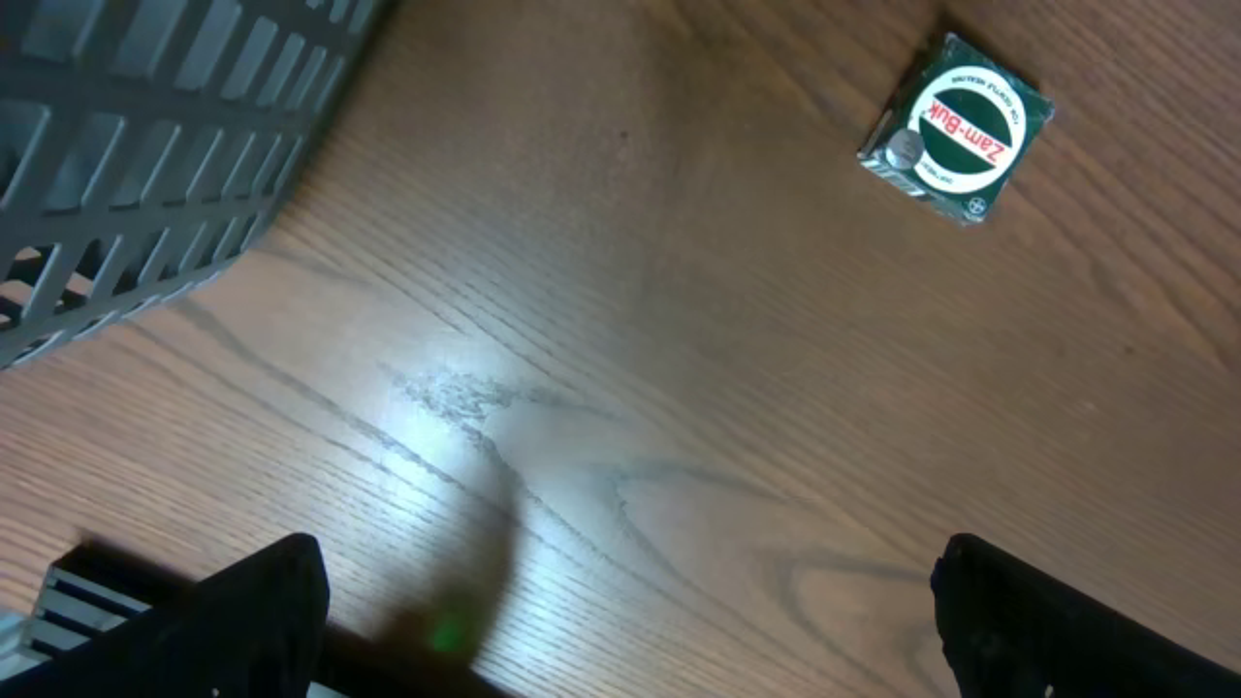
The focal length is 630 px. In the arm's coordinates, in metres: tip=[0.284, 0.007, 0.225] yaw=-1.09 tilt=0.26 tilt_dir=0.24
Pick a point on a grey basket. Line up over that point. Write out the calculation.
Grey basket: pixel (165, 94)
Where the gripper would land: (595, 323)
Error right in the picture ≈ -0.114 m
Error up in the picture ≈ 0.084 m
Picture right, in the arm's axes = (cos(yaw), sin(yaw)) = (cos(-1.09), sin(-1.09)) = (0.462, -0.887)
Picture up, in the arm's axes = (-sin(yaw), cos(yaw)) = (0.887, 0.462)
Move = error right · picture right + error up · picture up = -0.114 · (0.462, -0.887) + 0.084 · (0.887, 0.462) = (0.022, 0.140) m
Target = tip + move = (0.284, 0.007) + (0.022, 0.140) = (0.306, 0.147) m
Length of the move = √(0.022² + 0.140²) = 0.142 m
Lined up before moving (within 0.02 m)? 0.142 ≥ 0.02, so no
